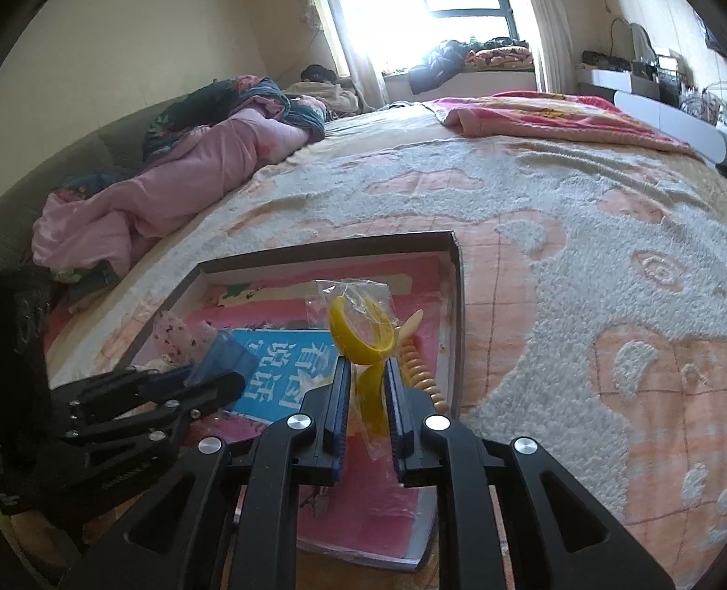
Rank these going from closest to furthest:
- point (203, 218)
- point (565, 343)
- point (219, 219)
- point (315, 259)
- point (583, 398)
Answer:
point (583, 398)
point (565, 343)
point (315, 259)
point (219, 219)
point (203, 218)

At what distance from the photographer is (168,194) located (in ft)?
1.945

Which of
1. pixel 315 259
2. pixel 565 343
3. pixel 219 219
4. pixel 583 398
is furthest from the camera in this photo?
pixel 219 219

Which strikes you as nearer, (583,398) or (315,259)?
(583,398)

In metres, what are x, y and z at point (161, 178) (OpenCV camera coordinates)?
(-0.526, -0.304, 0.577)

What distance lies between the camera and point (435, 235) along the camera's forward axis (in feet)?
0.733

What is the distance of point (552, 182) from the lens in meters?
0.322

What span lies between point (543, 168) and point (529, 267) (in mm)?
264

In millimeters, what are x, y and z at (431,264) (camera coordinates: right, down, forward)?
(56, -25, 234)

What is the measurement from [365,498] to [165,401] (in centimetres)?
11.2

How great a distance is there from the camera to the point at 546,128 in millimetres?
457

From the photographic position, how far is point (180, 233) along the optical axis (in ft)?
1.977

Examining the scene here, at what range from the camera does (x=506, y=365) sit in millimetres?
160

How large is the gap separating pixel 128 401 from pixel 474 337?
0.763 ft

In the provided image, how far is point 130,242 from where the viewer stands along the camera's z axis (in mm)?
570

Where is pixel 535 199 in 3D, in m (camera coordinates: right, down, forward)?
(0.211, -0.118, 0.297)

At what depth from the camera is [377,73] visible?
6.289 feet

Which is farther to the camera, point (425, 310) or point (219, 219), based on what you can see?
point (219, 219)

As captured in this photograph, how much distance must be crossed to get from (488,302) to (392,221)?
17.1 cm

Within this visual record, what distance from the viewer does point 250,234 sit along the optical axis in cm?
44.1

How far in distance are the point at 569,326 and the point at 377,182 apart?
1.206 ft

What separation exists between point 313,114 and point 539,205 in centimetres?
105.5

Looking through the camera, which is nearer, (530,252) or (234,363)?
(234,363)
